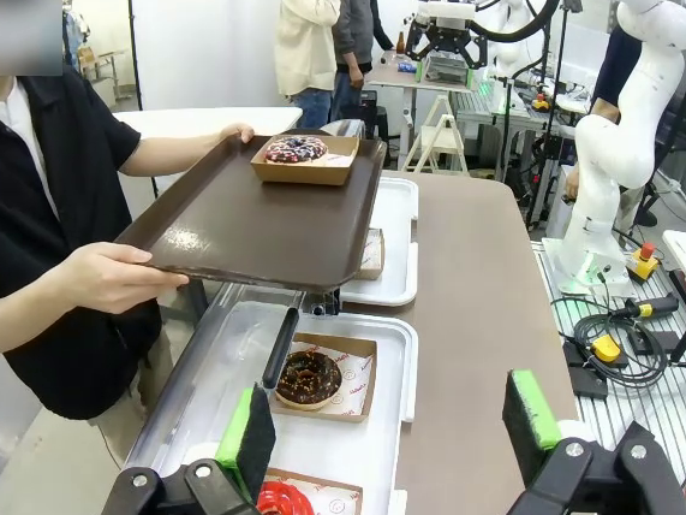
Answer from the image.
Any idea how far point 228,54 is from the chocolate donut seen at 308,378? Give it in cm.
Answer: It's about 272.2 cm.
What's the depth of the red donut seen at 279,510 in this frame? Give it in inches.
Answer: Approximately 16.2 in.
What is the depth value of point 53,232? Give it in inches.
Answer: Roughly 20.2 in.
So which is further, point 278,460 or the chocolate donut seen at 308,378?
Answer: The chocolate donut seen at 308,378, by depth.
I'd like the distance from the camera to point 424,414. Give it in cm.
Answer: Maybe 55.1 cm.
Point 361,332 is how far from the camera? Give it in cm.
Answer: 65.4 cm, roughly.
